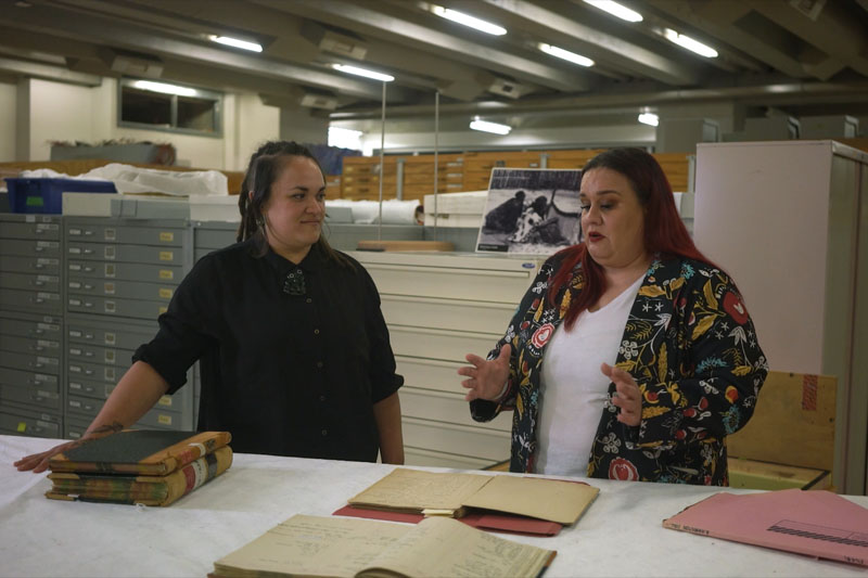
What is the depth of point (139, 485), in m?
1.517
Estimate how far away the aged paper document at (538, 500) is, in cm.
148.7
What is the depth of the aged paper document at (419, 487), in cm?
154.1
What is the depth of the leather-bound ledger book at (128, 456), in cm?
155.2
